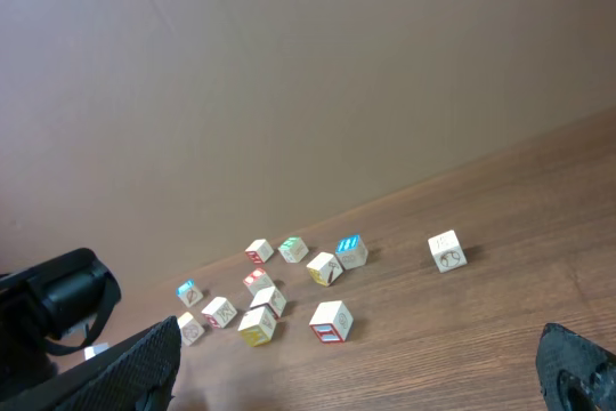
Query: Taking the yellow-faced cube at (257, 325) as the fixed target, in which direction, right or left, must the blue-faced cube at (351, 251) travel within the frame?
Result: left
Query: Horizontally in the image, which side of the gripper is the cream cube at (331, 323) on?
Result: left
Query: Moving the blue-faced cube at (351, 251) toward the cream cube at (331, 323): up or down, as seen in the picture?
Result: down
